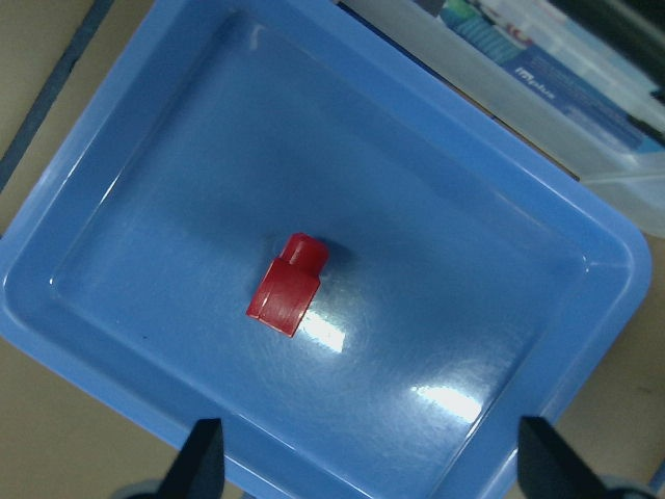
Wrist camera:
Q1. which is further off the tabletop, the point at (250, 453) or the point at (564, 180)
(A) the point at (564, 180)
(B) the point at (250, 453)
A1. (A)

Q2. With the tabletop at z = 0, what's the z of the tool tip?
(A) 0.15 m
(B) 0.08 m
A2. (A)

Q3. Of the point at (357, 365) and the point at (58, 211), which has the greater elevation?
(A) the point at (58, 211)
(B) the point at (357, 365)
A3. (A)

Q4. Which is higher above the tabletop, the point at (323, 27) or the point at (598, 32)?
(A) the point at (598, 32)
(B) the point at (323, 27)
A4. (A)

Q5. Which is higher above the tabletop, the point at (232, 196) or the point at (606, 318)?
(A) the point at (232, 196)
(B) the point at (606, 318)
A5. (B)

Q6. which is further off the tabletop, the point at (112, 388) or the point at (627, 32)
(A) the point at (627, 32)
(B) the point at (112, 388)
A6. (A)

